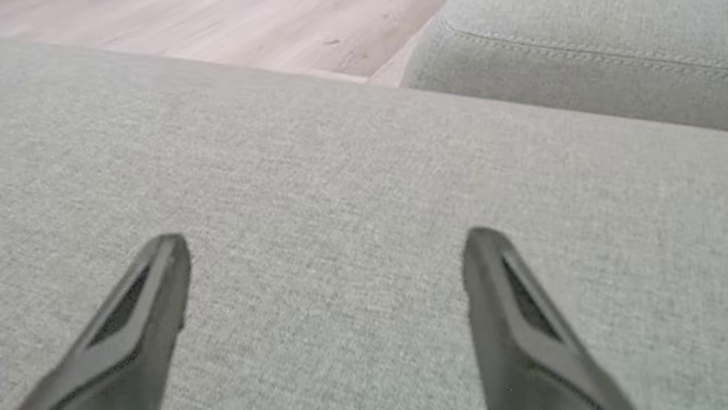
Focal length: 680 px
Operator: Need depth of point column 497, row 120 from the camera. Tell me briefly.
Robot: 12.7 inches.
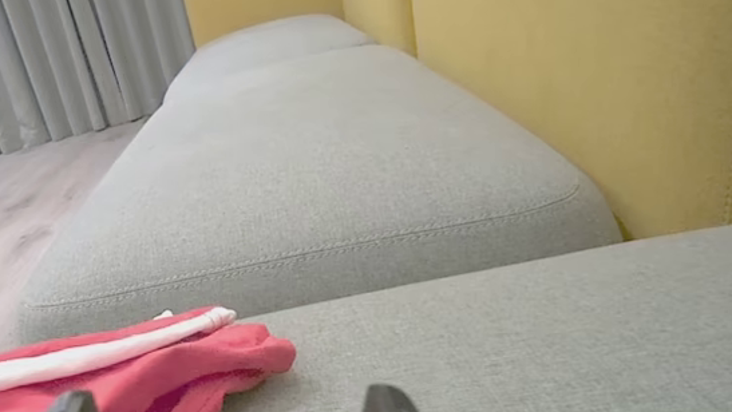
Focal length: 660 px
Operator: Need depth of point column 186, row 380 from the camera. Tell me briefly.
Robot: 10.1 inches.
